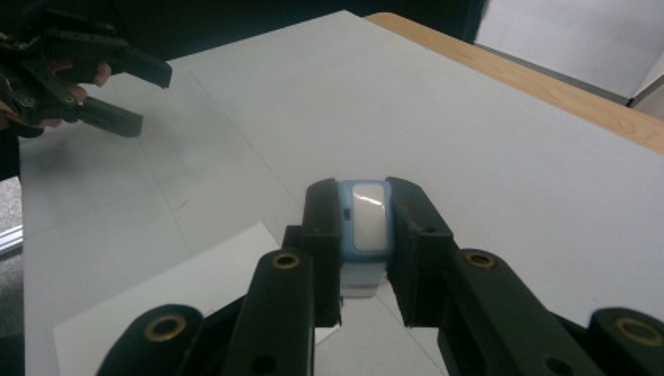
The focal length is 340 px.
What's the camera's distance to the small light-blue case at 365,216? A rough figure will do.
4 inches
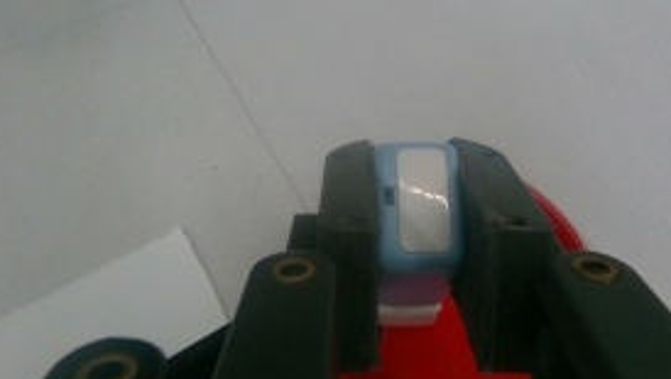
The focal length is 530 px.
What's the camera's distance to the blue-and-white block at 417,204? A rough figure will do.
4 inches
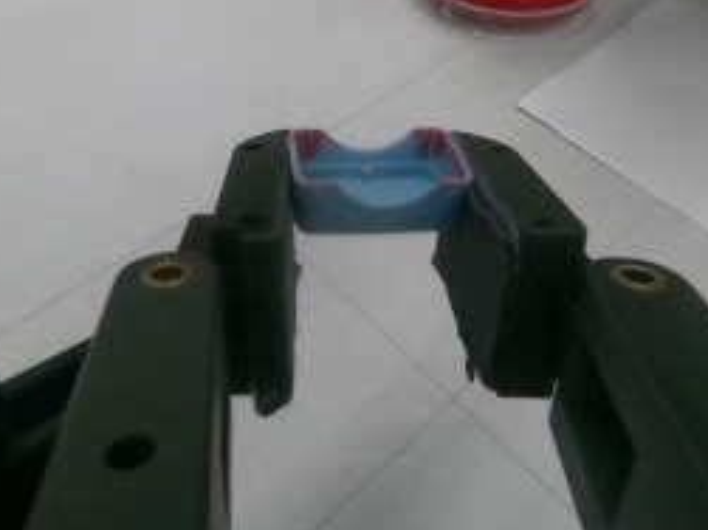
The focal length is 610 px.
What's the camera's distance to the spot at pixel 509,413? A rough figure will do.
6 inches
